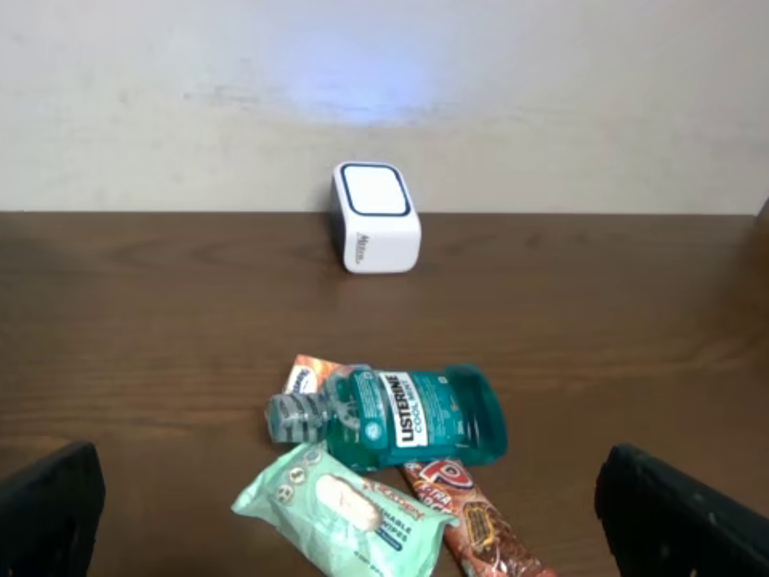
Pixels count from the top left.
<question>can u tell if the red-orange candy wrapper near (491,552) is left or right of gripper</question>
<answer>right</answer>
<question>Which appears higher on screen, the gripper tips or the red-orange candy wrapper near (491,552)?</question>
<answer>the gripper tips</answer>
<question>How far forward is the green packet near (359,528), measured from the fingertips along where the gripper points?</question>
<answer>about 144 mm</answer>
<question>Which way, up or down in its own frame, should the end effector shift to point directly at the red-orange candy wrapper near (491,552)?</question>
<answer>down</answer>
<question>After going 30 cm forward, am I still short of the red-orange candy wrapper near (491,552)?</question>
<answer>no</answer>
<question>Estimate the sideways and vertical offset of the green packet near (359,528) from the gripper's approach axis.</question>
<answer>right: 8 mm and down: 191 mm</answer>
